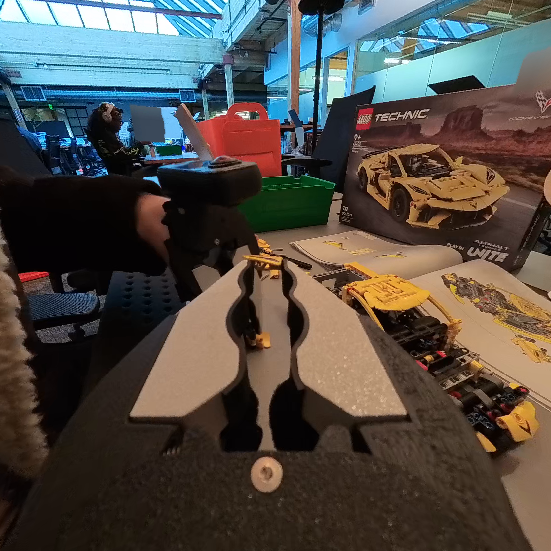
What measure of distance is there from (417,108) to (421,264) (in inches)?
12.10

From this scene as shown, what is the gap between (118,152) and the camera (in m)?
2.728

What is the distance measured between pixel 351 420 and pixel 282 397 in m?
0.192

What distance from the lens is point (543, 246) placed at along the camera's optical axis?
5.945ft

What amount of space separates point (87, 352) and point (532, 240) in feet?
2.183

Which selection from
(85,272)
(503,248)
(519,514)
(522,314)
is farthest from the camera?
(85,272)

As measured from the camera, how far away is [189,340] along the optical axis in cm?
8.3

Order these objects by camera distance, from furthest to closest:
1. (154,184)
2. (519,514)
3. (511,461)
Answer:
(154,184)
(511,461)
(519,514)

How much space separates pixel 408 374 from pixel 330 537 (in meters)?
0.045

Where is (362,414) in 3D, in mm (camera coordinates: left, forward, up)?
(-20, 62, -34)

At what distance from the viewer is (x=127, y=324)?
0.300m

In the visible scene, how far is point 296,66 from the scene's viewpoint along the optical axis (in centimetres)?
489.6

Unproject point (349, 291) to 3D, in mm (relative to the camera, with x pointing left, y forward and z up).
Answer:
(-76, 278, -18)

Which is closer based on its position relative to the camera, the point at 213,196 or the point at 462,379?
the point at 213,196

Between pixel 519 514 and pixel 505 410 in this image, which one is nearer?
pixel 519 514

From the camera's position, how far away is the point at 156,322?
1.001ft

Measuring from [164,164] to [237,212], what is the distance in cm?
291.3

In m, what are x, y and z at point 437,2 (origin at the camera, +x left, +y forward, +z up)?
(-2.138, 3.834, 3.620)

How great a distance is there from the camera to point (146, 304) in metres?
0.345

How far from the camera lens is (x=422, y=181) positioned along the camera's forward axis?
1.743 ft

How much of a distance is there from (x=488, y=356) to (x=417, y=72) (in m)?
5.466

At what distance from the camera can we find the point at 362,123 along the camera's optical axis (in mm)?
622

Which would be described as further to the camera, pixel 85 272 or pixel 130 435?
pixel 85 272
